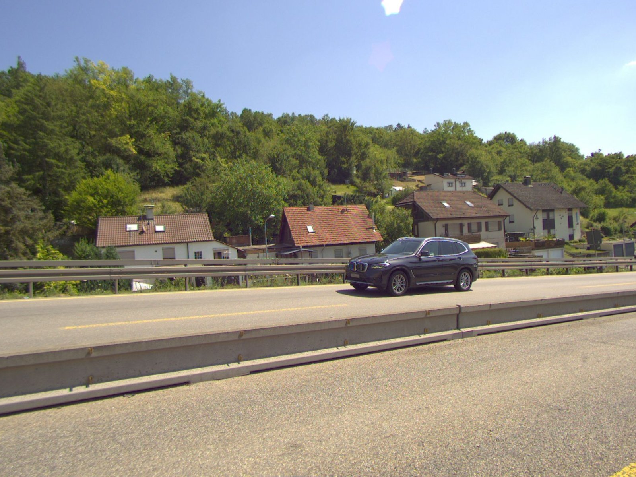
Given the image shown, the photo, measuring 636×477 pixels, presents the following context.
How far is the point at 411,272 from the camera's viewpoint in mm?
11541

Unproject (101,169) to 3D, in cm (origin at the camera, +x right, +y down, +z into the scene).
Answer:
(-3239, -991, 5700)

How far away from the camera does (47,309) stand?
303 inches

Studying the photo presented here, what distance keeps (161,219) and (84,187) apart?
1162cm

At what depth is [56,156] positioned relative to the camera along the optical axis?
47.1 meters

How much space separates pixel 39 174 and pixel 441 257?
5271cm

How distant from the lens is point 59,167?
45.9 metres

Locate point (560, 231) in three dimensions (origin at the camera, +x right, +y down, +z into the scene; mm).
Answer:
(41439, -1032, 69334)

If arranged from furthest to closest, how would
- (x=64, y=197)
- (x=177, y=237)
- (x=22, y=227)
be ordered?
(x=64, y=197), (x=177, y=237), (x=22, y=227)

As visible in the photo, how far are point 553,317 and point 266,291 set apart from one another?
6.82 m

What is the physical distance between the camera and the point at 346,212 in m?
48.0

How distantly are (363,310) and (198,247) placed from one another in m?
34.1

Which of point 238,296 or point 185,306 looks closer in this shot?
point 185,306

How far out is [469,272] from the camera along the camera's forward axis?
504 inches

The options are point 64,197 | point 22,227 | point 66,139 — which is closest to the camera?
point 22,227

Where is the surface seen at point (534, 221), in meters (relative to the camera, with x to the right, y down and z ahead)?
(35.47, -2.69, 66.41)

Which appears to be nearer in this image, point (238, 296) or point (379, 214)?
point (238, 296)

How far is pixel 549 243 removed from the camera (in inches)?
2220

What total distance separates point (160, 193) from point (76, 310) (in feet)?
199

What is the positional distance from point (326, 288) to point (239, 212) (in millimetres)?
41087

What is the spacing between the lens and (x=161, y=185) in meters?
69.8

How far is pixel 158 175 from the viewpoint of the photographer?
71.5 metres

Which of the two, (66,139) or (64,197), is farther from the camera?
(66,139)
